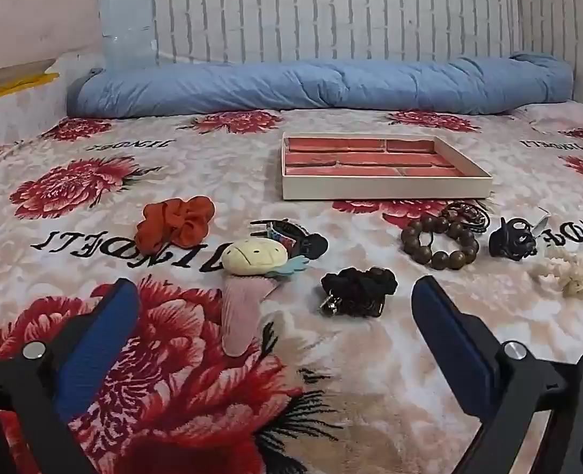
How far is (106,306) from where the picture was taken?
88 mm

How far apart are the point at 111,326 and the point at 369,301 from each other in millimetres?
211

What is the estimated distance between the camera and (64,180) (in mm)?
523

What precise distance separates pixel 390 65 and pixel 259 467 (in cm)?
121.9

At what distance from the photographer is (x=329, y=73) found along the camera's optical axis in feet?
3.236

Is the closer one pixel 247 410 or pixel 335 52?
pixel 247 410

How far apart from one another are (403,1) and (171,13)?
3.478 ft

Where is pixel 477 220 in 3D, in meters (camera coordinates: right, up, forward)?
(0.245, 0.014, 0.388)

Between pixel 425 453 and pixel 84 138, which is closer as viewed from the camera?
pixel 425 453

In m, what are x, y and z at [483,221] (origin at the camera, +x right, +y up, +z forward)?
(0.251, 0.012, 0.382)

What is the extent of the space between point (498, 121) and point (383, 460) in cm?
112.2

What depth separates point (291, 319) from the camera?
0.269m

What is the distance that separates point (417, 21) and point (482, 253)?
1.344m

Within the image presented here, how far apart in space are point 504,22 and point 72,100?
1.999m

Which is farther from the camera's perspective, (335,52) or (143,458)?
(335,52)

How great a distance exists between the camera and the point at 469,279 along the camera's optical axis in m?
0.298

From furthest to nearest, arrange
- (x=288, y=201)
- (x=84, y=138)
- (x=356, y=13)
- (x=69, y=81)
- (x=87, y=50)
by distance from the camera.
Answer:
(x=356, y=13) → (x=87, y=50) → (x=69, y=81) → (x=84, y=138) → (x=288, y=201)

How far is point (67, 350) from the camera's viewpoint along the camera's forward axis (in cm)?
6.8

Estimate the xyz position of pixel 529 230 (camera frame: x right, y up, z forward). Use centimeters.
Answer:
(27.5, -0.4, 31.3)

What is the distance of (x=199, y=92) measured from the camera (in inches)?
37.99

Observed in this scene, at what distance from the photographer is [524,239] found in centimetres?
30.6

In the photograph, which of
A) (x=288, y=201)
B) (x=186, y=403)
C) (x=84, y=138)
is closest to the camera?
(x=186, y=403)

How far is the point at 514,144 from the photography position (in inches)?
27.16
